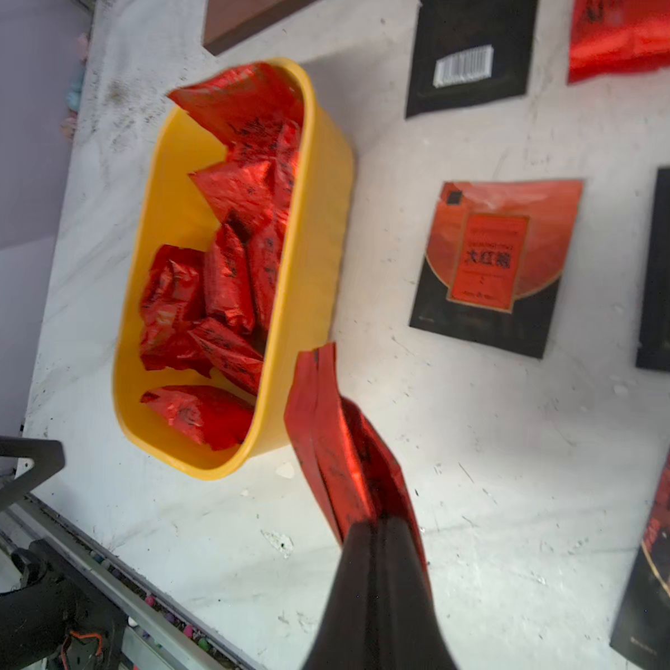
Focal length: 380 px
Longest side of the red foil sachet at [229, 303] — how long? In centimetres, please.
6.7
How much distance separates the camera from the red foil sachet at [229, 303]? In centimetres, please.
26.3
